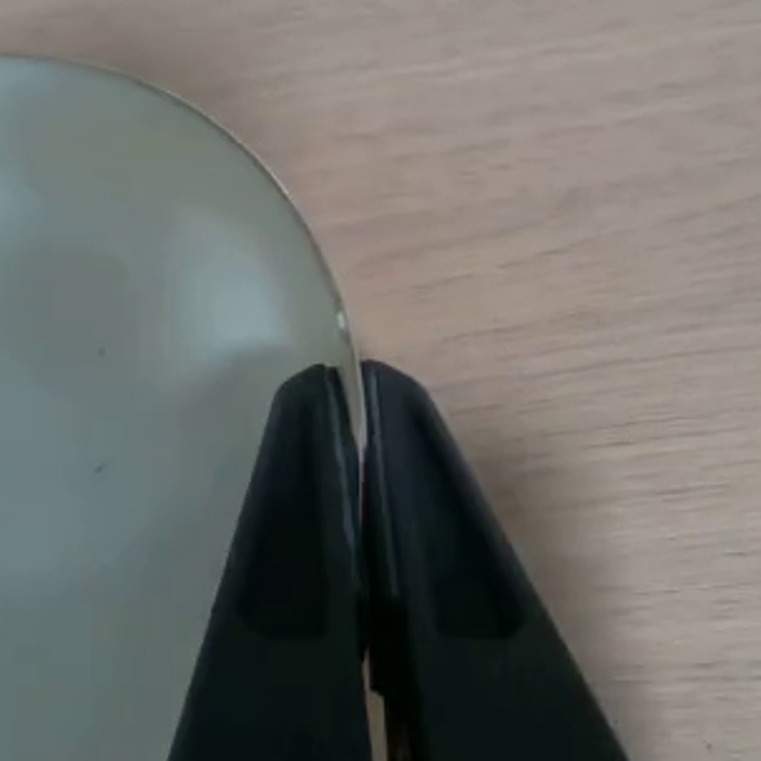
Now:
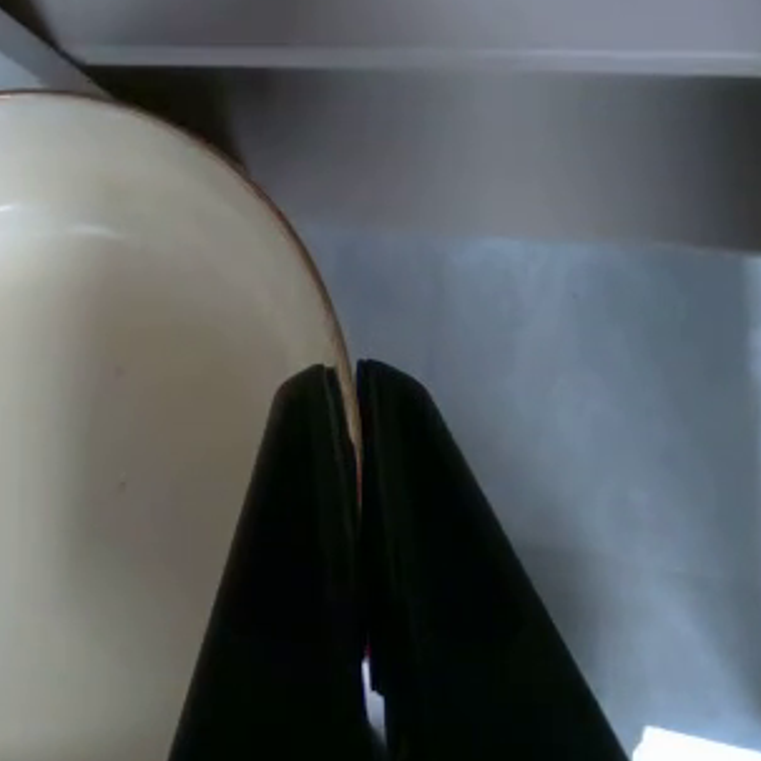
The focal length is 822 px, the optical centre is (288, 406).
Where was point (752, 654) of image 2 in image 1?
out of view
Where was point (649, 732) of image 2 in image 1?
out of view
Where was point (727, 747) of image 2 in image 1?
out of view
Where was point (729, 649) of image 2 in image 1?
out of view
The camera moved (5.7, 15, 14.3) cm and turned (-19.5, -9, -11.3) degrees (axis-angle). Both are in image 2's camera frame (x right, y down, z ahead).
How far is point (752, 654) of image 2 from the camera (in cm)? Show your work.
Same point in image 1: out of view, so can't triangulate
Depth by eye ≈ 68.3 cm
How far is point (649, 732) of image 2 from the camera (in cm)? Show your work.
Same point in image 1: out of view, so can't triangulate
Depth by eye ≈ 70.0 cm
